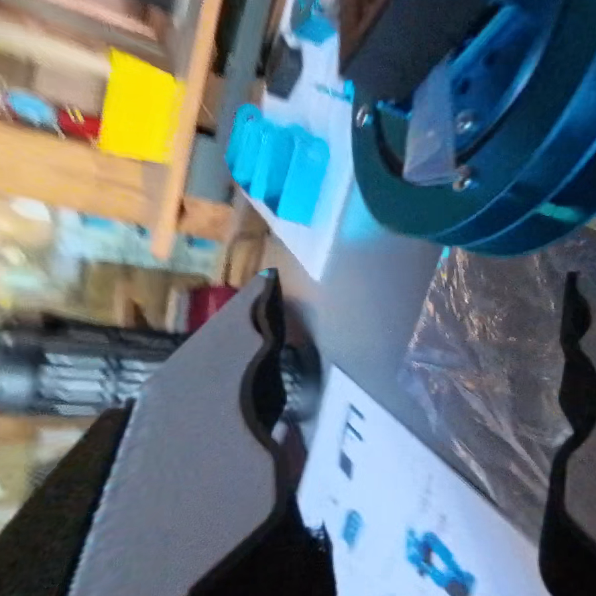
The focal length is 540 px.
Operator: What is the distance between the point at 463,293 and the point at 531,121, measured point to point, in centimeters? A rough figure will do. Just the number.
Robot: 14
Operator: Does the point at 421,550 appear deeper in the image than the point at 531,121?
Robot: yes
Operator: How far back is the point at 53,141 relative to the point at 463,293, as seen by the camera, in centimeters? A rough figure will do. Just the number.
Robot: 226
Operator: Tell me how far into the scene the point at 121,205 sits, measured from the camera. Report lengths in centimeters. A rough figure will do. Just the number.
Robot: 265
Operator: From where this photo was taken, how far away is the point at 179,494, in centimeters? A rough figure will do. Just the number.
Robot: 8
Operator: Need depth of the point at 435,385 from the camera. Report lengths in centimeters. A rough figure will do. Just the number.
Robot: 25
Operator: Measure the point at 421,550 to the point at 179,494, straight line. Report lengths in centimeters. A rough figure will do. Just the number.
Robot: 20
